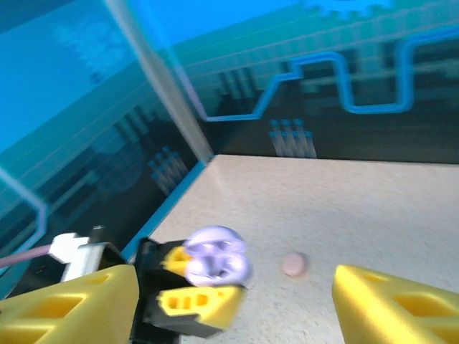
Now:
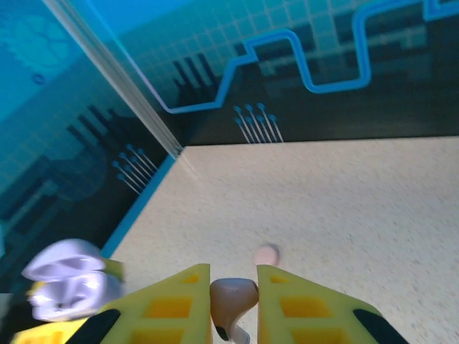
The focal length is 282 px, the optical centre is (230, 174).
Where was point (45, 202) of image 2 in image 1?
[85, 190]
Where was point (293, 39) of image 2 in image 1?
[338, 61]
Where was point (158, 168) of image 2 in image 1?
[188, 171]
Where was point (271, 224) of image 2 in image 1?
[299, 234]
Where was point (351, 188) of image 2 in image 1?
[382, 207]
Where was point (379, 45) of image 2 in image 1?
[424, 73]
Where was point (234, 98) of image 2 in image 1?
[272, 112]
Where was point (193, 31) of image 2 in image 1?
[243, 46]
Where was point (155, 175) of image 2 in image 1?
[185, 178]
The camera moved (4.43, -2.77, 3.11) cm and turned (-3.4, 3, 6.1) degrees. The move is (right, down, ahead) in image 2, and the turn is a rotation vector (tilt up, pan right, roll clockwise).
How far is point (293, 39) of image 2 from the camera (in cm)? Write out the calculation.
Same point in image 1: (338, 61)
Lens distortion: small
Corrected for the turn = (338, 61) rotated by (3.4, -3, -6.1) degrees = (311, 33)
Shift in x = 311 - 293 = 18 px
Pixels from centre = 311 - 230 = 81 px
Depth = (focal length · move right - pixels from centre · move ahead) / shift = (282 · 4.43 - 81 · 3.11) / 18 = (1249.26 - 251.91) / 18 = 997.35 / 18 = 55.4 cm
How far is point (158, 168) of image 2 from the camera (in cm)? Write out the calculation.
Same point in image 1: (188, 171)
Lens distortion: small
Corrected for the turn = (188, 171) rotated by (3.4, -3, -6.1) degrees = (172, 159)
Shift in x = 172 - 158 = 14 px
Pixels from centre = 172 - 230 = -58 px
Depth = (focal length · move right - pixels from centre · move ahead) / shift = (282 · 4.43 - (-58) · 3.11) / 14 = (1249.26 - (-180.38)) / 14 = 1429.64 / 14 = 102.1 cm
